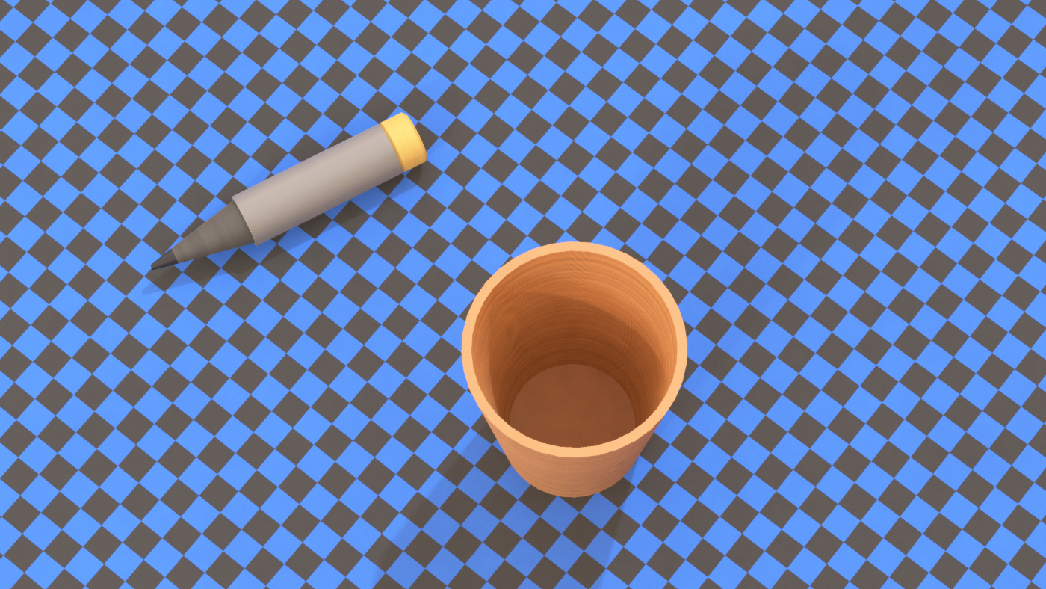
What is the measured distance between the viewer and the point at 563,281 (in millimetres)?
857

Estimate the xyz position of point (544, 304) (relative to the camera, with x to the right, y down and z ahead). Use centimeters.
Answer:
(0.7, 0.3, 86.9)

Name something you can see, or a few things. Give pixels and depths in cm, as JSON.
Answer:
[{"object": "cup", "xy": [574, 362], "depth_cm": 91.5}]

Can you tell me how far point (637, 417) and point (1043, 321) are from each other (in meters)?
0.143

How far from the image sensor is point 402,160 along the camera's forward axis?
3.045 ft

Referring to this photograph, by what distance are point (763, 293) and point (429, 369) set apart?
0.382ft

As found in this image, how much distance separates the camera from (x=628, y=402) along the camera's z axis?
912 millimetres

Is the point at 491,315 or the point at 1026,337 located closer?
the point at 491,315

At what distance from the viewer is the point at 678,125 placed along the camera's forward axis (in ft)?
3.107

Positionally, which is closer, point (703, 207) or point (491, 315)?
point (491, 315)

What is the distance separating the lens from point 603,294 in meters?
0.863

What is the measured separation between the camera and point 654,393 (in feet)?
2.854

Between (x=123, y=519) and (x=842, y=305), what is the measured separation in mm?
252

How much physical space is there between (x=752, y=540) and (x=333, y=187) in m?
0.184

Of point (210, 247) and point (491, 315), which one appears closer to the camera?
point (491, 315)

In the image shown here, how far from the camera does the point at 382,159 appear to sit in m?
0.926

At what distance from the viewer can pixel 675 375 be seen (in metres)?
0.825

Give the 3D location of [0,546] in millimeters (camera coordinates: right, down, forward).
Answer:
(-173, 83, 902)
